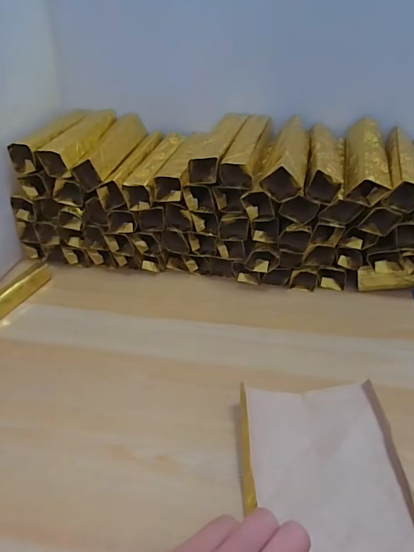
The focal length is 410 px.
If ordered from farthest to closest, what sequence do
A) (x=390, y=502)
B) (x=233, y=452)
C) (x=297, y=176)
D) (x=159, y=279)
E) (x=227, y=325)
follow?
(x=159, y=279) → (x=227, y=325) → (x=297, y=176) → (x=233, y=452) → (x=390, y=502)

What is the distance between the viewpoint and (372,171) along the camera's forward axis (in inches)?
14.76

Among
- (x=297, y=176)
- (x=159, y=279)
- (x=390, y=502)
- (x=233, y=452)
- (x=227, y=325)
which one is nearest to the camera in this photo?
(x=390, y=502)

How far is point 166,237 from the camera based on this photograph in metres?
0.466

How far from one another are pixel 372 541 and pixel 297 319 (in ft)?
0.684

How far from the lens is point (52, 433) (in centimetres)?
32.8

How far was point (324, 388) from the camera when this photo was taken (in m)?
0.340

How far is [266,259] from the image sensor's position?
0.434 meters

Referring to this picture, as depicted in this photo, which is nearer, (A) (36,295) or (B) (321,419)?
(B) (321,419)

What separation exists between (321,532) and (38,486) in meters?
0.198

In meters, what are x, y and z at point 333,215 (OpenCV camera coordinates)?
(0.125, -0.060, 0.408)

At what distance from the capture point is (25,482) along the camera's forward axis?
0.299 meters

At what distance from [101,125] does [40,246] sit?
164mm

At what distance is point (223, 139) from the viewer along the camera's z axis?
1.387 feet

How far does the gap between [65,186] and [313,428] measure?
0.341 metres

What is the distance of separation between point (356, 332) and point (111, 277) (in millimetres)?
275

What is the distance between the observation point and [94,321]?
42.9 cm

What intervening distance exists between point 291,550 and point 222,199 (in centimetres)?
30.2

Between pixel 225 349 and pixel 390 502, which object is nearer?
pixel 390 502

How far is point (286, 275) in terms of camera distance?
0.446 metres

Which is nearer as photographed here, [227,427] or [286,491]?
[286,491]

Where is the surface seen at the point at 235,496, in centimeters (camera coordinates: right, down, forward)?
(1.9, 15.2, 28.4)

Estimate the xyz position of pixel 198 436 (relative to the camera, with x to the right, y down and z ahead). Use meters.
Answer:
(-0.006, 0.125, 0.321)
